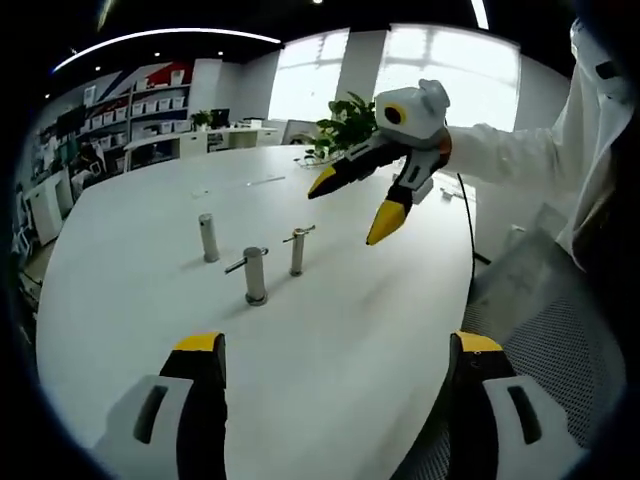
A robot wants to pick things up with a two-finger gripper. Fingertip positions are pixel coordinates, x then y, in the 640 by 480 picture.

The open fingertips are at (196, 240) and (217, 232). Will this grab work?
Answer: Yes

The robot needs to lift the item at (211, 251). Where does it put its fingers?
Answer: [[194, 239], [222, 234]]

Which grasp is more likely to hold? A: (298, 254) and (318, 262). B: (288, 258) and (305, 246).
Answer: B

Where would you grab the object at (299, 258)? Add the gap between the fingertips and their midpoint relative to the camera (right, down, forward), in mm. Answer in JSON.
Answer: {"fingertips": [[283, 250], [312, 253]], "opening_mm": 37, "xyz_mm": [-45, 10, 263]}

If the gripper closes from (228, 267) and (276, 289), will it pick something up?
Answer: Yes

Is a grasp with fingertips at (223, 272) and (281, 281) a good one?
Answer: Yes

